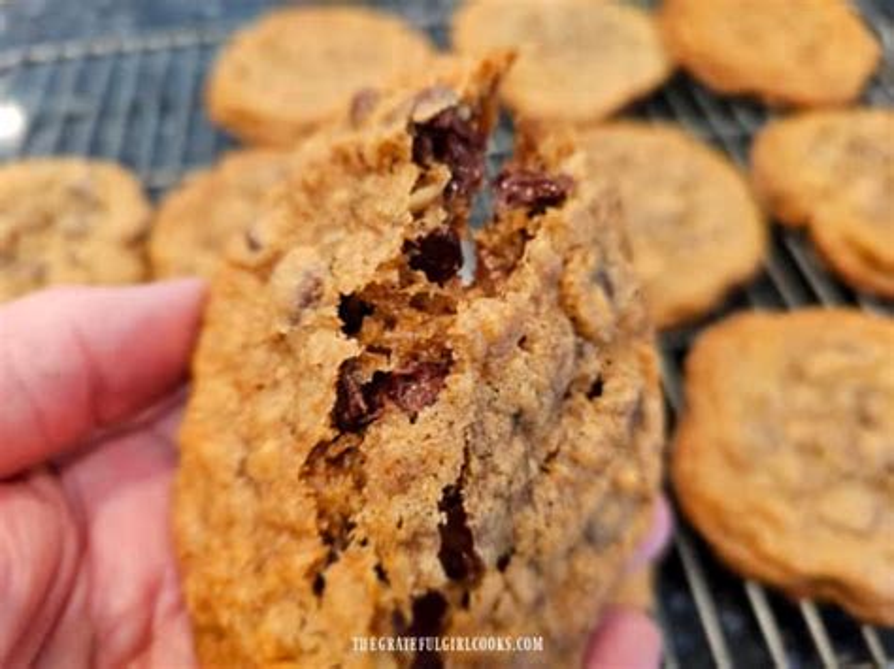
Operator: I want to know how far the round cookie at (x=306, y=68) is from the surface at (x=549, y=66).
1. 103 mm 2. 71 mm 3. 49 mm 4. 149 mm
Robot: 2.
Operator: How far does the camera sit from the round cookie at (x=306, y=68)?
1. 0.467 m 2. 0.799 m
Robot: 1.
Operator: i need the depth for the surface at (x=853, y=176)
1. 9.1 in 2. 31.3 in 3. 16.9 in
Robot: 3.
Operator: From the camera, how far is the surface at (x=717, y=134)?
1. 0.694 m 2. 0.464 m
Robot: 2.
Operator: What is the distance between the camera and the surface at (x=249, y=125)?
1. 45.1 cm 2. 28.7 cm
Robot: 1.
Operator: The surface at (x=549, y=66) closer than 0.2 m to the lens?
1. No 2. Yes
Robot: 1.
